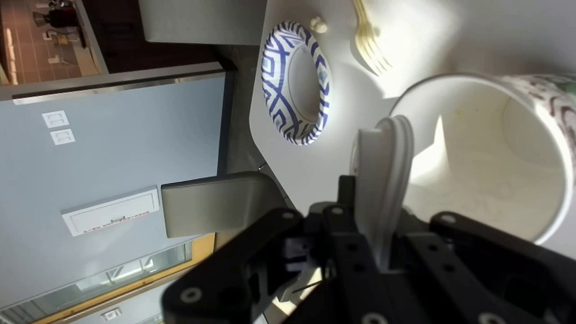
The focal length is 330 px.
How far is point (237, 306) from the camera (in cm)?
8.6
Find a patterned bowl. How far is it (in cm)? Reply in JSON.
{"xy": [293, 72], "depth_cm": 46.1}
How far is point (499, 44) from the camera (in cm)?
23.3
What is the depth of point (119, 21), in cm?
262.0
